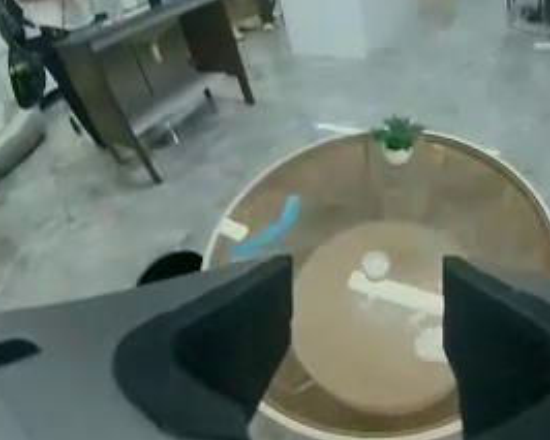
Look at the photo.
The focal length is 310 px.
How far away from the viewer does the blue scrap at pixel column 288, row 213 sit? 0.57 m
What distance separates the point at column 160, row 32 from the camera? 1.32 m
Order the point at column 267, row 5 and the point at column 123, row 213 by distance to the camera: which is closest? the point at column 123, row 213
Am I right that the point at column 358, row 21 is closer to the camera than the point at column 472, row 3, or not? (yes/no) yes
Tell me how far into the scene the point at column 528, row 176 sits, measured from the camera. 0.90 m
